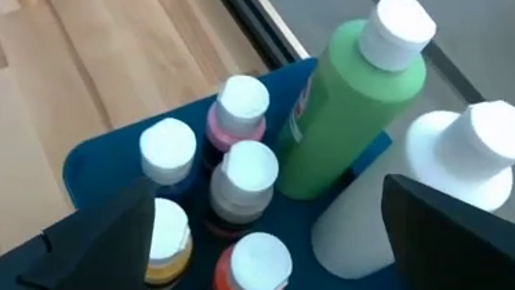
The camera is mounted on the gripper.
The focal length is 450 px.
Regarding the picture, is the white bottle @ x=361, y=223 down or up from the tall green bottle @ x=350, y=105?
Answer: down
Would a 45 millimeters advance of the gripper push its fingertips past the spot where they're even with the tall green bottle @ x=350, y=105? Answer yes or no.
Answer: no
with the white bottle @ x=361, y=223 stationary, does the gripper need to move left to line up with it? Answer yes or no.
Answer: no
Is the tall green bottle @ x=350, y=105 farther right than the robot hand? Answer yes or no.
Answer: yes
